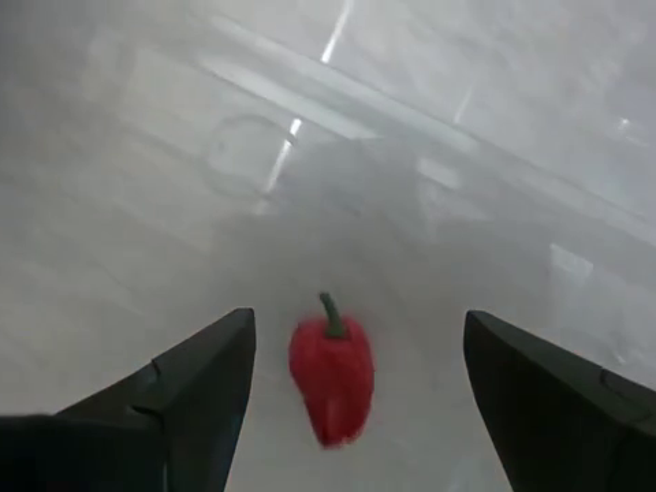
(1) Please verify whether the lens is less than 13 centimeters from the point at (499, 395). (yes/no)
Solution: yes
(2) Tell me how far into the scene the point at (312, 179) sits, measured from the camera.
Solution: 14.0 centimeters
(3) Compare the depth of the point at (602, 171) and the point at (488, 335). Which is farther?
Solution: the point at (602, 171)
